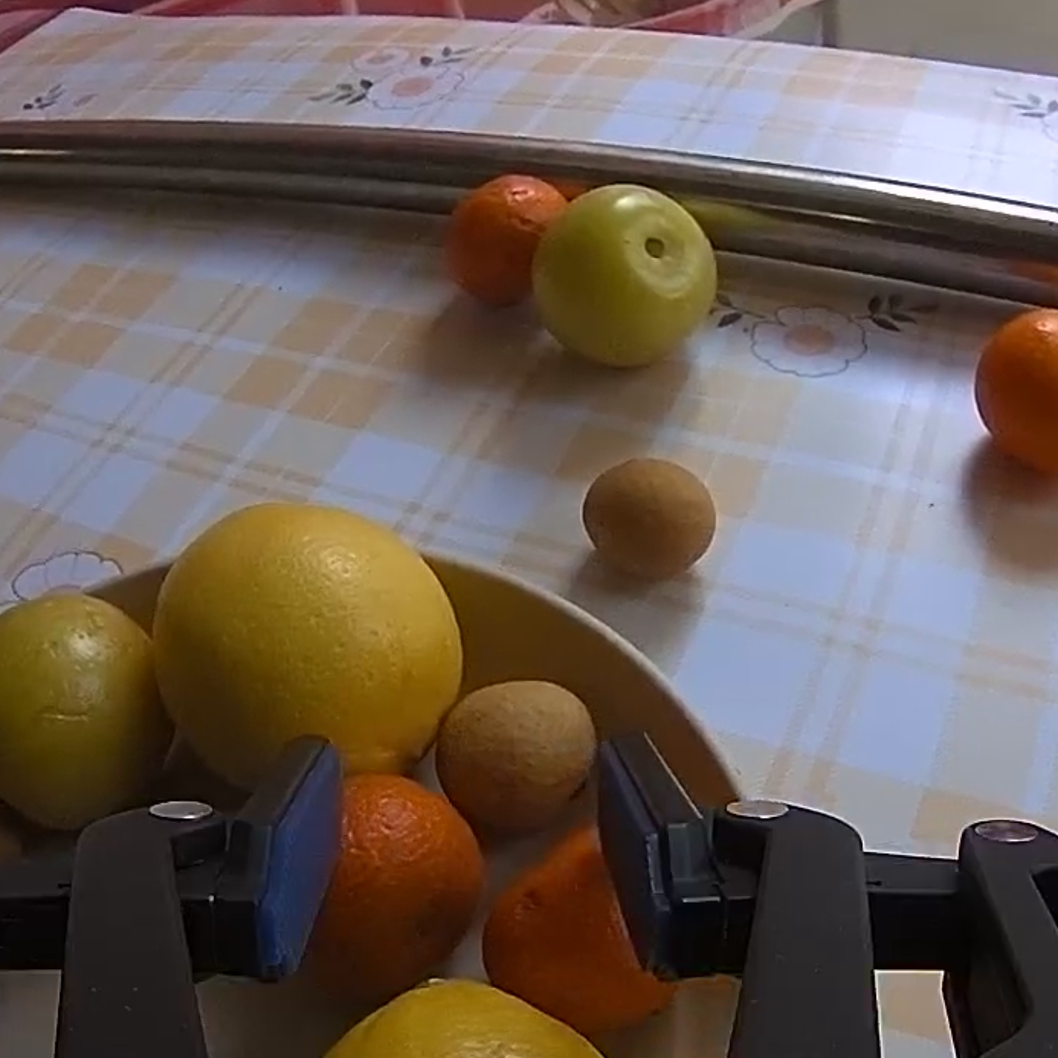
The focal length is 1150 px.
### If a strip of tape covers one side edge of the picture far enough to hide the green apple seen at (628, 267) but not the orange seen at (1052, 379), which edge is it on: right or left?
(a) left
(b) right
(a) left

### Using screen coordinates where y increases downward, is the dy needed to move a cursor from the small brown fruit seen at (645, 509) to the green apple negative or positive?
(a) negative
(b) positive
(a) negative

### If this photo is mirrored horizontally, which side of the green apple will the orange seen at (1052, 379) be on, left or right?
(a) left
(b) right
(a) left

